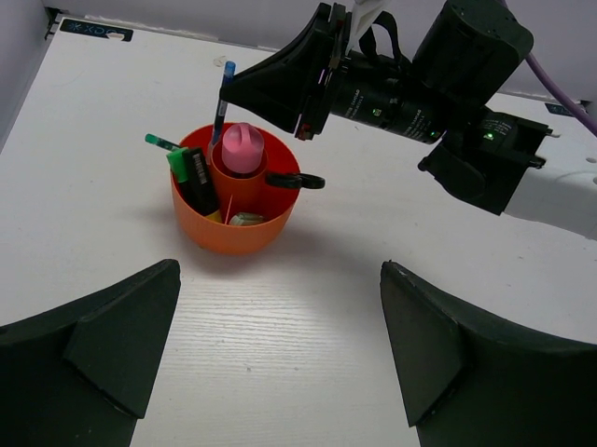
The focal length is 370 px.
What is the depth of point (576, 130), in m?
0.792
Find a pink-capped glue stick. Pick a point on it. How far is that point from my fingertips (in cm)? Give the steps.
Where the fingertips would meet: pixel (278, 268), depth ≈ 14.9 cm
Pink-capped glue stick: pixel (243, 140), depth ≈ 36.6 cm
Ahead = object depth - fingertip depth = 36.6 - 14.9 = 21.7 cm
Right of the fingertips ≈ -4.2 cm
Down from the fingertips ≈ -10.4 cm
Total distance = sqrt(ahead^2 + right^2 + down^2) = sqrt(21.7^2 + (-4.2)^2 + (-10.4)^2) = 24.4 cm
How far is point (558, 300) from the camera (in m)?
0.548
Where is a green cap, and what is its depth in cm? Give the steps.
Location: (174, 157)
Opposite edges: (176, 150), (178, 182)
Apparent size = sqrt((178 - 176)^2 + (182 - 150)^2) = 32 px
Physical size ≈ 3.4 cm
Distance = focal length * physical size / apparent size = 370 * 3.4 / 32 = 39.3 cm
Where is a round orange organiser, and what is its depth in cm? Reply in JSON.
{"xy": [239, 195], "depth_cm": 40.3}
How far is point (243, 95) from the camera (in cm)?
34.3
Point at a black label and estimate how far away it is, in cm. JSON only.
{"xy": [96, 30], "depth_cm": 61.9}
